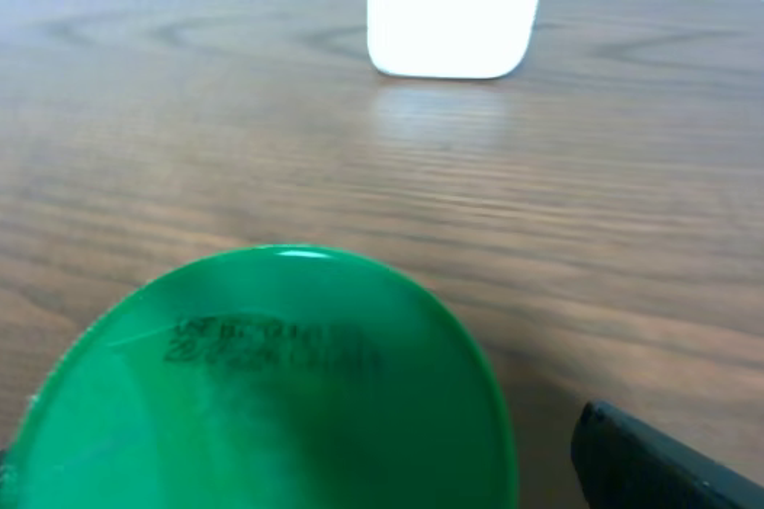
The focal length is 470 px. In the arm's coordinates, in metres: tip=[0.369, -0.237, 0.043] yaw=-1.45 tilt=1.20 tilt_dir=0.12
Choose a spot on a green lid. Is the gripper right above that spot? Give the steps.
Green lid: at (273, 394)
Where the gripper would land: (340, 428)
Offset right in the image: about -0.010 m
Offset up in the image: about -0.006 m, ignoring height (the point only appears above the landing spot because of the viewpoint)
Image right, in the arm's axes = (cos(yaw), sin(yaw)) = (cos(-1.45), sin(-1.45)) = (0.121, -0.993)
Image up, in the arm's axes = (-sin(yaw), cos(yaw)) = (0.993, 0.121)
Move = offset right * image right + offset up * image up = -0.010 * (0.121, -0.993) + (-0.006) * (0.993, 0.121) = (-0.007, 0.009) m
Goal = tip + move = (0.369, -0.237) + (-0.007, 0.009) = (0.362, -0.228) m
Length of the move = sqrt((-0.007)^2 + 0.009^2) = 0.011 m
Lined up (within 0.02 m)? 0.011 < 0.02, so yes
